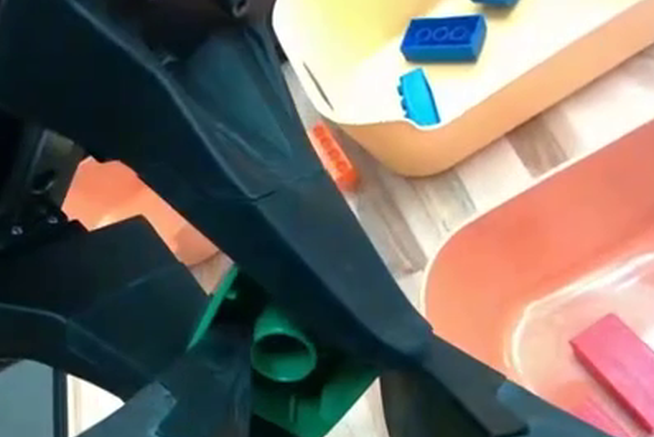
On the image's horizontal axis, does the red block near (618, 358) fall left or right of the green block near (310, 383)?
right
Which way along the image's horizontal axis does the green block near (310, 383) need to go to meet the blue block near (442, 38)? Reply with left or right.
right
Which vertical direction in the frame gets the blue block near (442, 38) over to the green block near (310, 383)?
down
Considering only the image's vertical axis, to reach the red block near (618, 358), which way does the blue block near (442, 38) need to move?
down
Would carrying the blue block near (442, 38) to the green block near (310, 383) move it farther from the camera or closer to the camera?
closer
